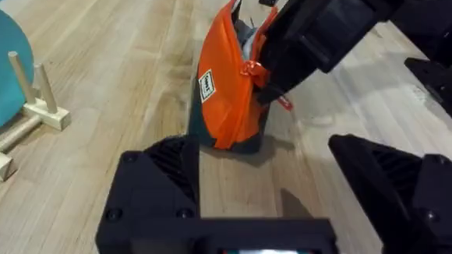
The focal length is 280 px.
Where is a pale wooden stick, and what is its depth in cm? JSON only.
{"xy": [14, 58], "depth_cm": 24.4}
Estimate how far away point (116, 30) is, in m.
0.439
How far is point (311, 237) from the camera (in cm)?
10.1
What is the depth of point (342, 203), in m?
0.272
